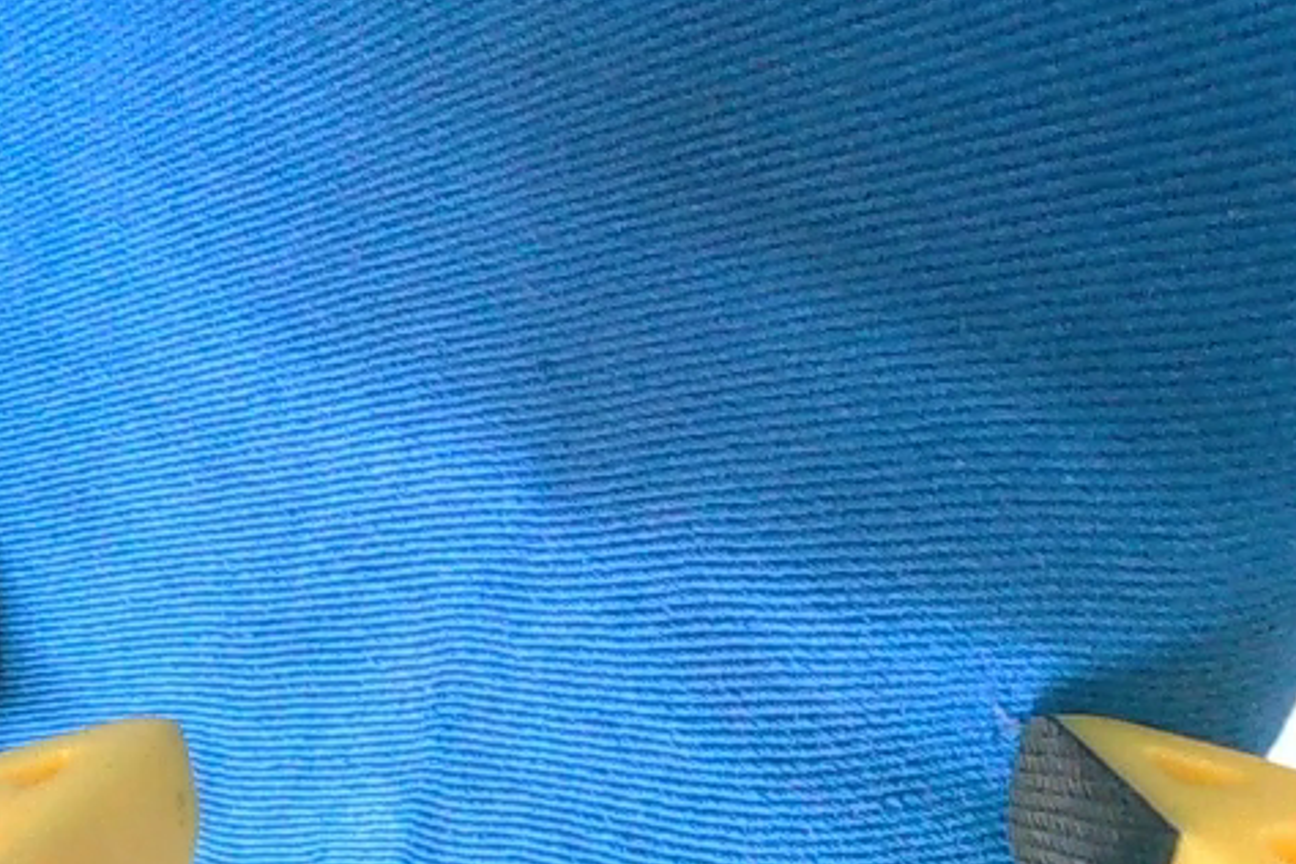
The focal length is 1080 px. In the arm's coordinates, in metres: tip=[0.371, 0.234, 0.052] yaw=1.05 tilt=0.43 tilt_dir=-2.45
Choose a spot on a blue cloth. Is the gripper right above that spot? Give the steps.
Blue cloth: pixel (589, 272)
Where the gripper would land: (674, 673)
Error right in the picture: about -0.011 m
Error up in the picture: about 0.040 m
Picture right, in the arm's axes = (cos(yaw), sin(yaw)) = (cos(1.05), sin(1.05)) = (0.498, 0.867)
Picture up, in the arm's axes = (-sin(yaw), cos(yaw)) = (-0.867, 0.498)
Move = error right * picture right + error up * picture up = -0.011 * (0.498, 0.867) + 0.040 * (-0.867, 0.498) = (-0.040, 0.010) m
Goal = tip + move = (0.371, 0.234) + (-0.040, 0.010) = (0.331, 0.244) m
Length of the move = sqrt((-0.040)^2 + 0.010^2) = 0.041 m
Lined up (within 0.02 m)? 0.041 >= 0.02, so no
